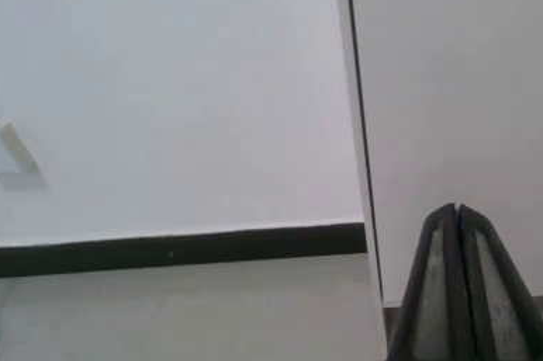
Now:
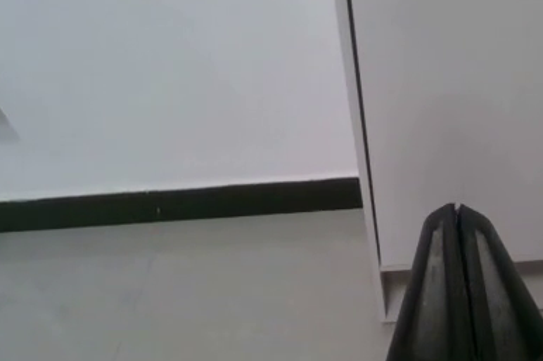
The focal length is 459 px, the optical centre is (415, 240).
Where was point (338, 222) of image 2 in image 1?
[342, 267]
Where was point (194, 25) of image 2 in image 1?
[216, 85]
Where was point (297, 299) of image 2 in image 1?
[301, 339]
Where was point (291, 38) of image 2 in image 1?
[303, 95]
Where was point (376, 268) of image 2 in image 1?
[378, 305]
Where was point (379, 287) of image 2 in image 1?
[381, 323]
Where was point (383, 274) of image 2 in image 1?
[385, 311]
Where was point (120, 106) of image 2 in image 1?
[143, 156]
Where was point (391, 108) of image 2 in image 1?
[393, 152]
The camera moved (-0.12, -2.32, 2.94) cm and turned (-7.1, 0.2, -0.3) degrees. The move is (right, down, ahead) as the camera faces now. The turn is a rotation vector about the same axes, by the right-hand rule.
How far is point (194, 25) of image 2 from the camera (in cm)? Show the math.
Same point in image 1: (216, 85)
Lens distortion: small
With the camera's turn undone = (216, 85) rotated by (7.1, -0.2, 0.3) degrees = (205, 17)
Shift in x = 205 − 194 = 11 px
Pixels from centre = 205 − 415 = -210 px
Depth = (focal length × move right − pixels from centre × move ahead) ÷ shift = (459 × (-0.12) − (-210) × 2.94) ÷ 11 = (-55.08 − (-617.4)) ÷ 11 = 562.32 ÷ 11 = 51.1 cm
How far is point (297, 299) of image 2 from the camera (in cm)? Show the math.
Same point in image 1: (301, 339)
Lens distortion: small
With the camera's turn undone = (301, 339) rotated by (7.1, -0.2, 0.3) degrees = (301, 280)
Shift in y = 280 − 299 = -19 px
Pixels from centre = 280 − 240 = 40 px
Depth = (focal length × move down − pixels from centre × move ahead) ÷ shift = (459 × (-2.32) − 40 × 2.94) ÷ (-19) = (-1064.88 − 117.6) ÷ (-19) = -1182.48 ÷ (-19) = 62.2 cm
